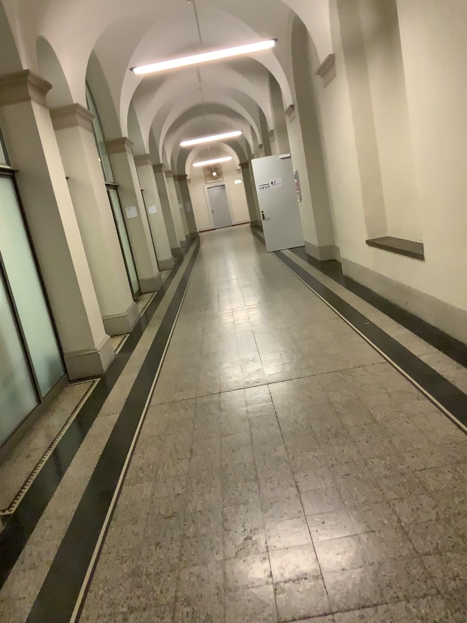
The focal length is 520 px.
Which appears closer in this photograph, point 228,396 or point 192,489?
point 192,489

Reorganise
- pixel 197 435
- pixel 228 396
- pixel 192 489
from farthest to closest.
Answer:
pixel 228 396, pixel 197 435, pixel 192 489

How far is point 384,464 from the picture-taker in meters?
2.74

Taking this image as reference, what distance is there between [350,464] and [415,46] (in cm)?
323

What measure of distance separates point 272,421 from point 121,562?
1448mm

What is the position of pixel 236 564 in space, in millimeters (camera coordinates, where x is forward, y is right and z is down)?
(2225, 16, 1121)

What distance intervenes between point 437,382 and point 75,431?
108 inches

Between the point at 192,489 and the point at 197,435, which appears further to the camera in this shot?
the point at 197,435

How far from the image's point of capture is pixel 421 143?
4293mm

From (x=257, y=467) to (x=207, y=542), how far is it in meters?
0.66

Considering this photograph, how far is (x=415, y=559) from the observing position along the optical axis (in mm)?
2053

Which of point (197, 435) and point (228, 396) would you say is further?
point (228, 396)

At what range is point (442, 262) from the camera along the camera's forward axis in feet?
15.0

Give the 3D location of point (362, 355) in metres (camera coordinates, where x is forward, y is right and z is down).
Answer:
(4.48, 1.13, 0.44)

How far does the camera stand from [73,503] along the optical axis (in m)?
2.97

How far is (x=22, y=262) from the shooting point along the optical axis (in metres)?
4.75

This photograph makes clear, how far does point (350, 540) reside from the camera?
7.31 feet

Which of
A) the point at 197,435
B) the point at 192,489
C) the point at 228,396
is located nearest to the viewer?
the point at 192,489

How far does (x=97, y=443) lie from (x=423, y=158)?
11.3 ft

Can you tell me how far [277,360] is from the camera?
474 cm

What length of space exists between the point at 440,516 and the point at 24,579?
1.91 metres

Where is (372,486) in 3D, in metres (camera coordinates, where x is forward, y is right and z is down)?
(2.57, 0.70, 0.91)

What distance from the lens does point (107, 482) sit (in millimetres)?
3148
